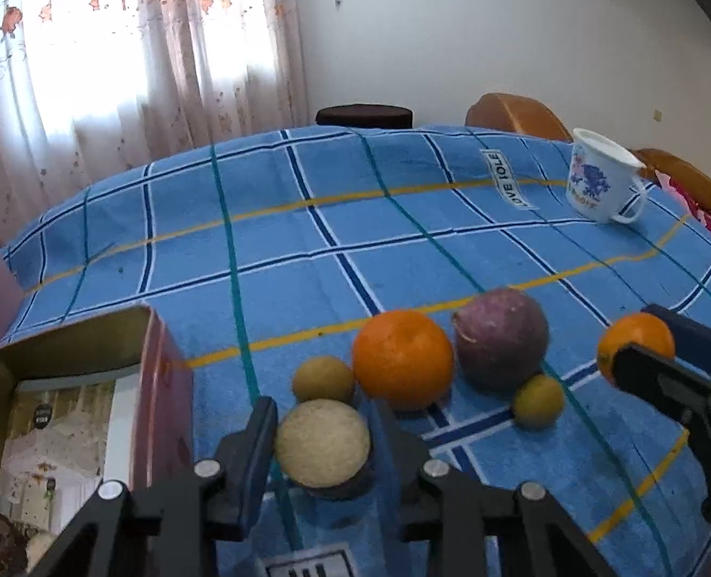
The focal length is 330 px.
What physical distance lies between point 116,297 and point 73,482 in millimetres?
158

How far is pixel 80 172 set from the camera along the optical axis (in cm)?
72.3

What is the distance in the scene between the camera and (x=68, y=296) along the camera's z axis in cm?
21.6

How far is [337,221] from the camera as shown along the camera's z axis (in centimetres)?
28.3

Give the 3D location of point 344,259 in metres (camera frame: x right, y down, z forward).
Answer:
(-0.008, -0.021, 0.238)

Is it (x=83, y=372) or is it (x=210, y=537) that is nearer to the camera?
(x=210, y=537)

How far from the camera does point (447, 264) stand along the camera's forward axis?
236 millimetres

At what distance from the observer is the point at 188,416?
13.2 centimetres

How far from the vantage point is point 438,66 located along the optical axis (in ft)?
6.24

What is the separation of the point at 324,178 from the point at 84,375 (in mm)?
269

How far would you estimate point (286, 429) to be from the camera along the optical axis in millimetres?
105

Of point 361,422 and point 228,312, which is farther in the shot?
point 228,312

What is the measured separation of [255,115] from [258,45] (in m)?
0.47

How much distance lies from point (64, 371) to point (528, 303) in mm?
268

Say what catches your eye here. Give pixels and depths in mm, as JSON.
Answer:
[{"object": "tin", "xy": [64, 344], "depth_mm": 131}, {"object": "small tan fruit", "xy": [324, 379], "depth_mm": 135}, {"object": "purple fruit", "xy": [501, 338], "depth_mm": 133}, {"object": "small yellow-green fruit", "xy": [539, 401], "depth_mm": 127}, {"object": "round worktop", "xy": [386, 236], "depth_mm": 263}]

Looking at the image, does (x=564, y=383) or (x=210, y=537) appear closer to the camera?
(x=210, y=537)

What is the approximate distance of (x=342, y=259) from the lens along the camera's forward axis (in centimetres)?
23.9

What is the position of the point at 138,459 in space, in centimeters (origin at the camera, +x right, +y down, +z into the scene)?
(-7.0, 5.4, 7.8)
